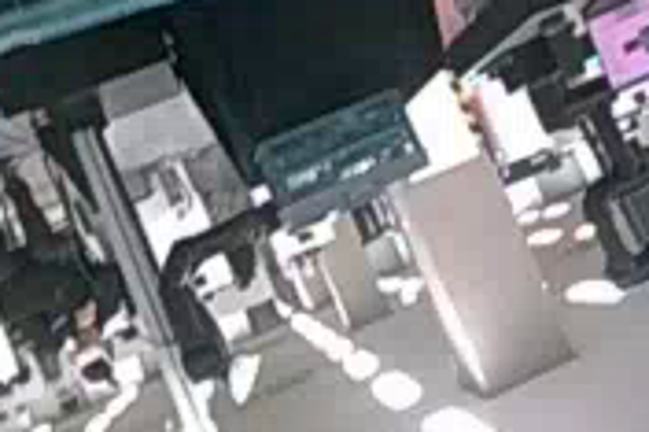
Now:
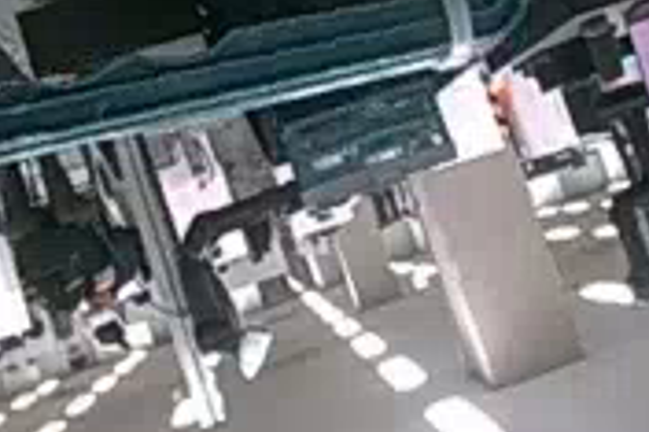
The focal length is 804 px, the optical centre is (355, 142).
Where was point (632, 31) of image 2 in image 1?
[591, 27]
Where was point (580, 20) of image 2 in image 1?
[539, 18]
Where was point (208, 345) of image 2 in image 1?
[197, 373]
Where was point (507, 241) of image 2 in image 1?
[488, 246]
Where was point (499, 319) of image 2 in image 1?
[486, 323]
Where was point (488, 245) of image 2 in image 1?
[472, 253]
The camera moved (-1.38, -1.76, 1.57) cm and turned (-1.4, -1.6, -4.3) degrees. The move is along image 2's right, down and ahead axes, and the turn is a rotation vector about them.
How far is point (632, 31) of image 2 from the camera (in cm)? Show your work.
In image 1: (591, 27)
Lens distortion: small
With the camera's turn undone = (591, 27) rotated by (1.4, 1.6, 4.3) degrees = (625, 25)
Parallax in x = 625 - 632 = -7 px, too small to triangulate
Depth by eye: about 186.9 cm
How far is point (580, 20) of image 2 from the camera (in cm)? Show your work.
In image 1: (539, 18)
Lens distortion: small
With the camera's turn undone = (539, 18) rotated by (1.4, 1.6, 4.3) degrees = (573, 12)
Parallax in y = 12 - 20 = -8 px, too small to triangulate
Depth by eye: about 171.0 cm
